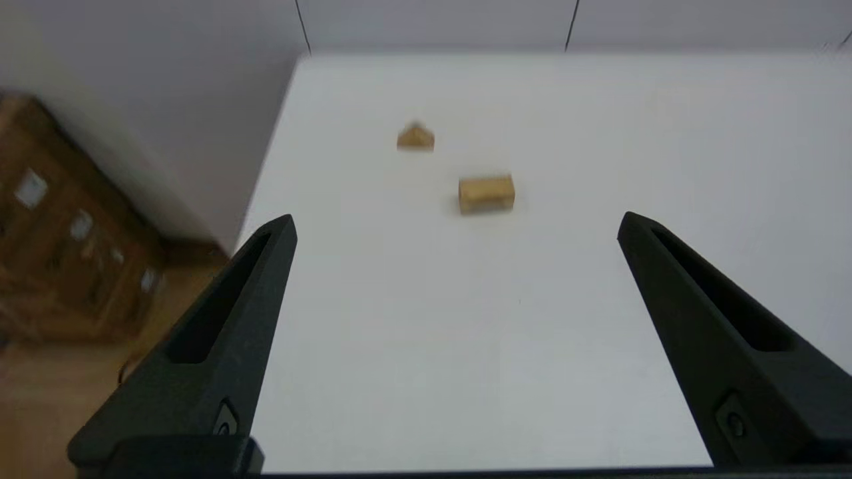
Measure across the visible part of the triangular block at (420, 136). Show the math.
Actual size ~ 4.7 cm
Endpoints: (397, 136), (434, 136)
Size in pixels = 434 - 397 = 37 px
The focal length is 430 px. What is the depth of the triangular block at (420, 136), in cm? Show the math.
Depth = focal length * actual size / size in pixels = 430 * 4.7 / 37 = 54.6 cm
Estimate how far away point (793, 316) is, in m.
0.421
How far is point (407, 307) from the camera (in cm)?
43.7
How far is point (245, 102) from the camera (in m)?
0.773
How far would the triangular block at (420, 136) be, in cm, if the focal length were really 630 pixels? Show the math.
Depth = focal length * actual size / size in pixels = 630 * 4.7 / 37 = 80.0 cm
